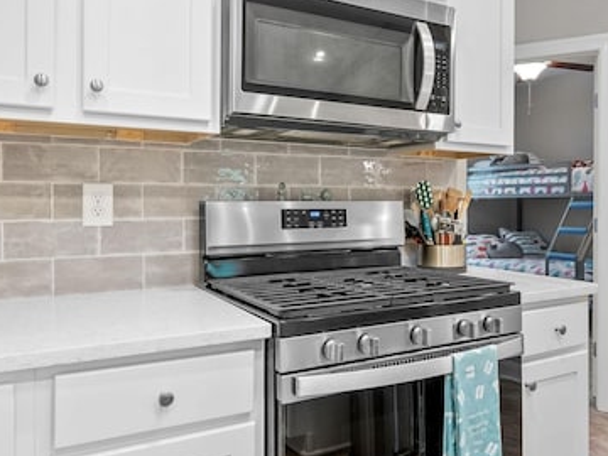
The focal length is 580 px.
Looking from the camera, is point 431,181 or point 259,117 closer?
point 259,117

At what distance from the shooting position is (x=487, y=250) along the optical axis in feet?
17.3

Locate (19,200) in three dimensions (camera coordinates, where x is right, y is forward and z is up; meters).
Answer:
(-0.80, 1.66, 0.08)

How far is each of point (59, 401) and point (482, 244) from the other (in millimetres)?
4670

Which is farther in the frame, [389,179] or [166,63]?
[389,179]

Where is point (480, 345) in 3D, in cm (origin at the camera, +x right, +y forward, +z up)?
(51, 165, -33)

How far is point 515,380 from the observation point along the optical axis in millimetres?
1747

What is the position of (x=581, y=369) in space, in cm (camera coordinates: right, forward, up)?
(95, 197, -48)

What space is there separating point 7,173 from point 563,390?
6.09ft

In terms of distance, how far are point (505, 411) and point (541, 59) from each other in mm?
2396

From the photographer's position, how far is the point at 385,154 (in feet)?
7.42

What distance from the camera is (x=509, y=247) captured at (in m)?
5.23

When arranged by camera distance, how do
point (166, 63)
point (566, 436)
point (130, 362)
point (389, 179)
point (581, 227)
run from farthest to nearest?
1. point (581, 227)
2. point (389, 179)
3. point (566, 436)
4. point (166, 63)
5. point (130, 362)

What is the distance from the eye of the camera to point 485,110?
2.12 m

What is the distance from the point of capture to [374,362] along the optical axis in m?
1.46

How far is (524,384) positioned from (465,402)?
1.12ft

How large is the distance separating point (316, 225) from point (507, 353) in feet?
2.44

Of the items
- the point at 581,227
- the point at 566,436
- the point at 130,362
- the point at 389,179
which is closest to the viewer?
the point at 130,362

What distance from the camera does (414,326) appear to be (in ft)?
4.96

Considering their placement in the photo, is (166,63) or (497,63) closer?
(166,63)

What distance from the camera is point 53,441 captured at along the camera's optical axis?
122cm

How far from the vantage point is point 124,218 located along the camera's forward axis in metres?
1.79

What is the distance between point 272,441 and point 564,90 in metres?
4.89
